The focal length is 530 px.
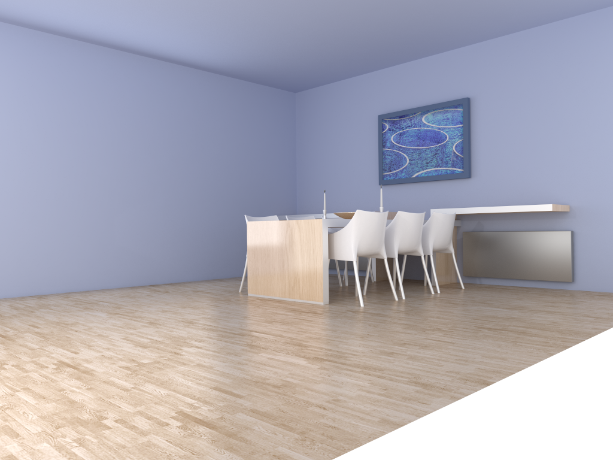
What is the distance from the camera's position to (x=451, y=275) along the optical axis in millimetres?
6048

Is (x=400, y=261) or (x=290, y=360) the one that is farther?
(x=400, y=261)

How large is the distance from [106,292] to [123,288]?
34 centimetres

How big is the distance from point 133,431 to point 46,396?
591 millimetres

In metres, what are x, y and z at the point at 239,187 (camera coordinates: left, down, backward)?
(0.92, -0.58, -7.24)

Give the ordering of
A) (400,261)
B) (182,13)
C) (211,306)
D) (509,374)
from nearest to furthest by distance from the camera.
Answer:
1. (509,374)
2. (211,306)
3. (182,13)
4. (400,261)

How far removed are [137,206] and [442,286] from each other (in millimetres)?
3571

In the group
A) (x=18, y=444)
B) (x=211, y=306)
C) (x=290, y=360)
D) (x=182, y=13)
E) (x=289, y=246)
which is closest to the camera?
(x=18, y=444)

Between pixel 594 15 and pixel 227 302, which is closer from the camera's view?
pixel 227 302

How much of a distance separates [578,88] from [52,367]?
5140 millimetres

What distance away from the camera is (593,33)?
511 centimetres

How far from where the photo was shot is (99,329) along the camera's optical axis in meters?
3.44

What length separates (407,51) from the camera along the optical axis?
20.4ft

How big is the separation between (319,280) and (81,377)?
2.44 meters

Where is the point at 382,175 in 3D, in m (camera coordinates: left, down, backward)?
(-0.98, -0.70, -6.80)

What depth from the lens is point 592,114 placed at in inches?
202

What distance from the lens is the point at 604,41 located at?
16.5 feet

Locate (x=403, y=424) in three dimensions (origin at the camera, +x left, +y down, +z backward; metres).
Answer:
(-0.31, 0.62, -1.71)

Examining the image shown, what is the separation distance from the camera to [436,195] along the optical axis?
6.33m

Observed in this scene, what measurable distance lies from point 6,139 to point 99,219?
1200 millimetres

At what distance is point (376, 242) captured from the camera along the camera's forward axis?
4.56 meters

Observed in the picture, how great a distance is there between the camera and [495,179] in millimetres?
5808

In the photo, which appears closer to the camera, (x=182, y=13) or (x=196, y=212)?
(x=182, y=13)
